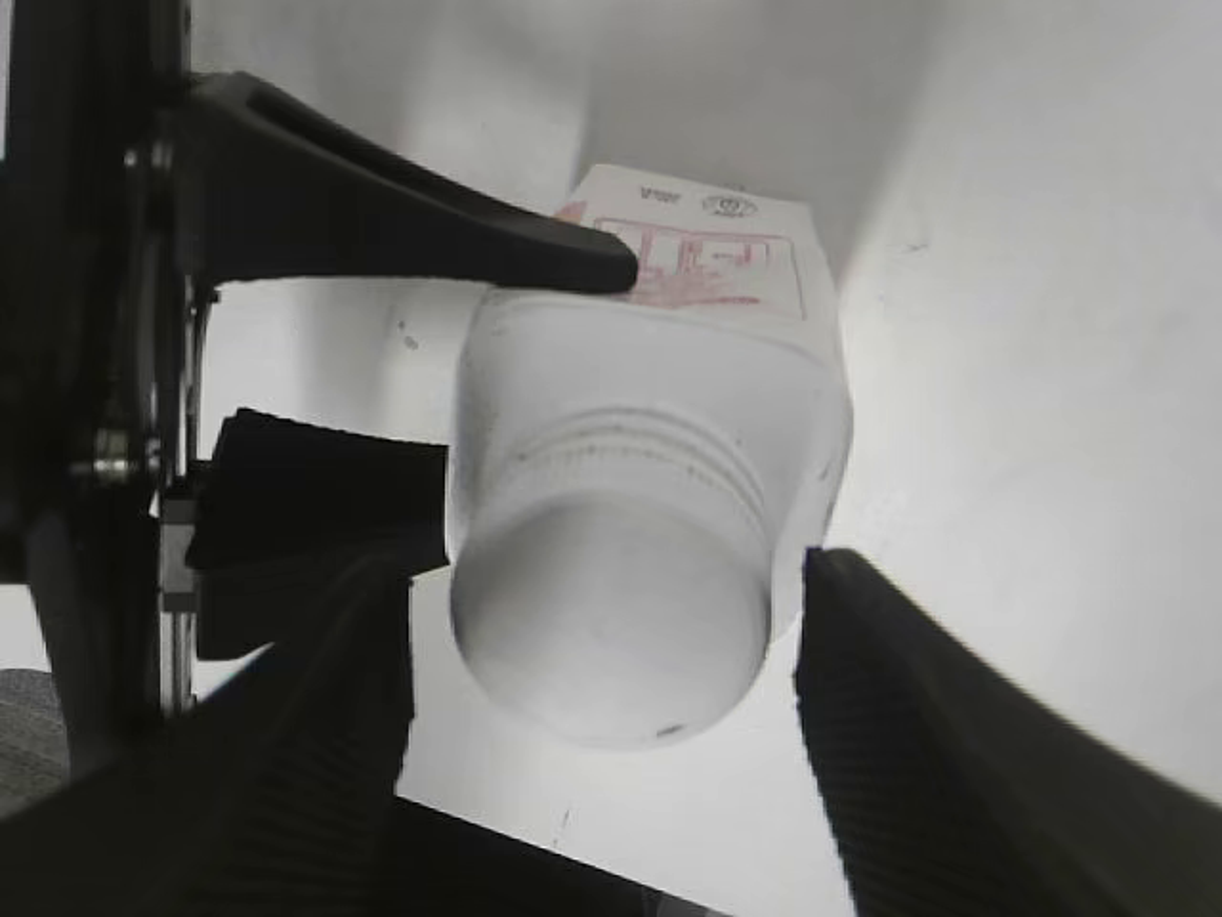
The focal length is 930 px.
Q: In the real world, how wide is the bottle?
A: 2.1 inches
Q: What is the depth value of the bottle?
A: 4.5 inches
